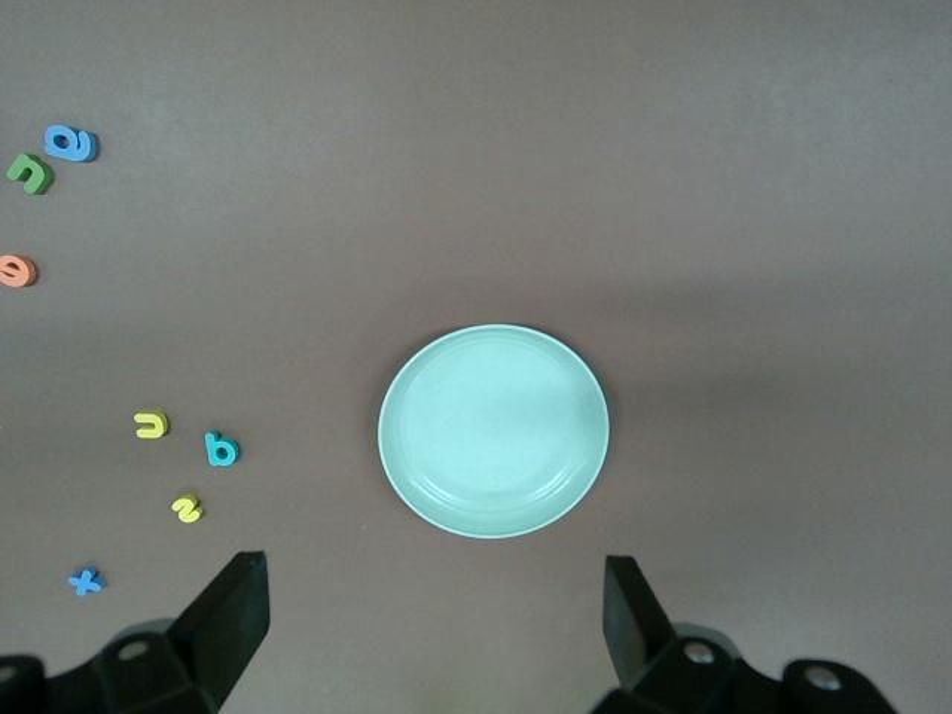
<question>Measure the gap from the fingertips to the blue plate at (494, 432). Measure in cm.</question>
<answer>35.4 cm</answer>
